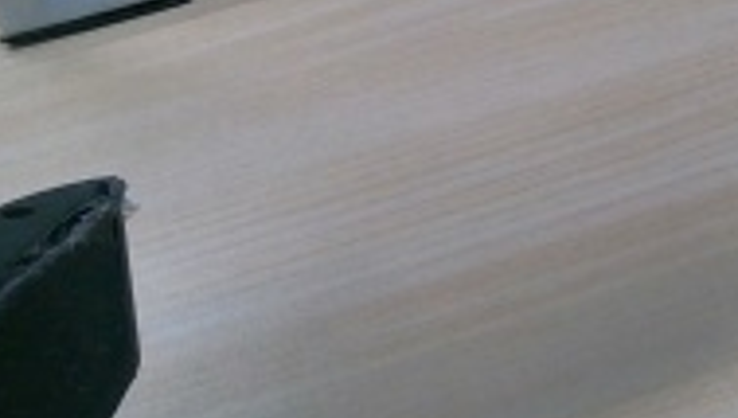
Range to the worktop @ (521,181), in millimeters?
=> About 152 mm.
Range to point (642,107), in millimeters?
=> About 158 mm.
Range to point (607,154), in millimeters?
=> About 153 mm.
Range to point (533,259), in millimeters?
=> About 144 mm.
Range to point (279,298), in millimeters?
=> About 144 mm.
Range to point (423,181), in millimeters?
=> About 153 mm.
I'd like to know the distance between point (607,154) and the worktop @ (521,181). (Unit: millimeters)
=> roughly 17 mm
